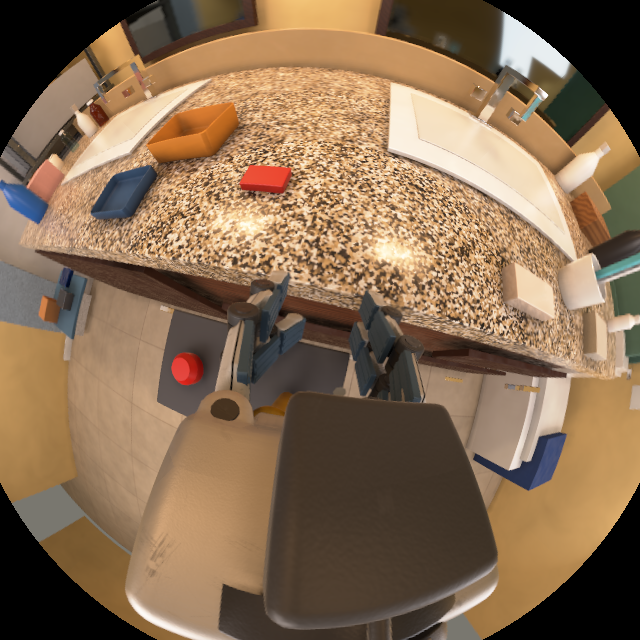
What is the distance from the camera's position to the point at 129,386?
1.015 meters

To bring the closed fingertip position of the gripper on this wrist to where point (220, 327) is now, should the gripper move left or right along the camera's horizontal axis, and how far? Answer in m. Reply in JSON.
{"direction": "left", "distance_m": 0.082}

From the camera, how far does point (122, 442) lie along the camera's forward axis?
3.076ft

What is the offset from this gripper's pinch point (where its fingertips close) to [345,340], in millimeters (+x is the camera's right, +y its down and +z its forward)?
(75, 60, 487)

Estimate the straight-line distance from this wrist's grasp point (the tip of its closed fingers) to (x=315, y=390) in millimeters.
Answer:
53

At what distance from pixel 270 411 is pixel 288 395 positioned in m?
0.059

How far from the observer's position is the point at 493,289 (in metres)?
0.211

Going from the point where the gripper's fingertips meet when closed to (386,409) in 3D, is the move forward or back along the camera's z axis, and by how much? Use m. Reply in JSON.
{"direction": "back", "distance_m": 0.117}

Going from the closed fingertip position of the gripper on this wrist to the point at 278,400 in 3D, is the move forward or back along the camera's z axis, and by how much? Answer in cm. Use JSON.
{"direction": "back", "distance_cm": 2.7}

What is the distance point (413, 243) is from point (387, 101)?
1.270 feet

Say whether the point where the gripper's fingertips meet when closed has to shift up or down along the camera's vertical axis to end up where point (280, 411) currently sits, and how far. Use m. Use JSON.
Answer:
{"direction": "down", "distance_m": 0.039}

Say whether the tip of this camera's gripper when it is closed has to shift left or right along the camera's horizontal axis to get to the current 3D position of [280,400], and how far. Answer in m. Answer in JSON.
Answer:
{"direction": "left", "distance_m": 0.025}

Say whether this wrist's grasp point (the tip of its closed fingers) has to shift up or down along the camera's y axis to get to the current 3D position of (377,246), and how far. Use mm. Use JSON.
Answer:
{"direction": "up", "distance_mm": 77}

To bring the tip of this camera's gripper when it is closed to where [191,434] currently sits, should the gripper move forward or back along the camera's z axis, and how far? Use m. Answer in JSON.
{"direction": "back", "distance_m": 0.112}

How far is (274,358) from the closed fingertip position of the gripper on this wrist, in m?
0.041

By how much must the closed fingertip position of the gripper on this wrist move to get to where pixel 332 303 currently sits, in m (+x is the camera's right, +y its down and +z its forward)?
(0.014, -0.020, 0.103)

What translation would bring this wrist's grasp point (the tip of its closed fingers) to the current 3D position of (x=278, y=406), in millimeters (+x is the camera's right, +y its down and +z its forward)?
(-23, 45, -42)

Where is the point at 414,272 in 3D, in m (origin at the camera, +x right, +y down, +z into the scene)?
(0.099, -0.050, 0.208)

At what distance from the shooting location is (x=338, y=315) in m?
0.517
